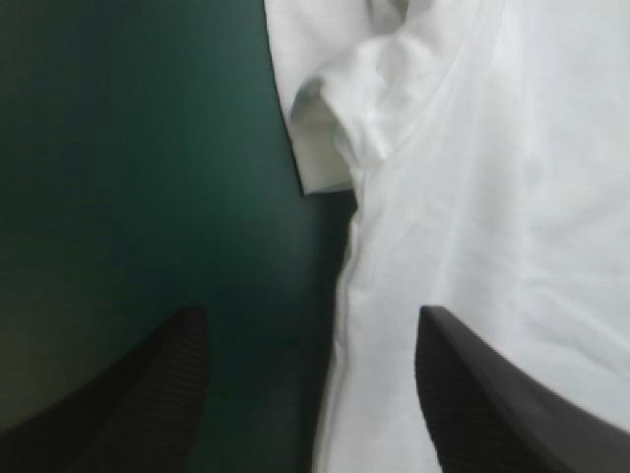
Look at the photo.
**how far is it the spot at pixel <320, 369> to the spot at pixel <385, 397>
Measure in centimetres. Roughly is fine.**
2

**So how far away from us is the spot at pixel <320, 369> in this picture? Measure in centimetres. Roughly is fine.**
17

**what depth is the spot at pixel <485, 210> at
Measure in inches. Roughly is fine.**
7

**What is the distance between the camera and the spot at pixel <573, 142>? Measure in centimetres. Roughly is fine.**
19

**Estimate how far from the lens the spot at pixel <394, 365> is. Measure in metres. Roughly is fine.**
0.16

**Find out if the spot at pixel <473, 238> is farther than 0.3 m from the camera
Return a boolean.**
False

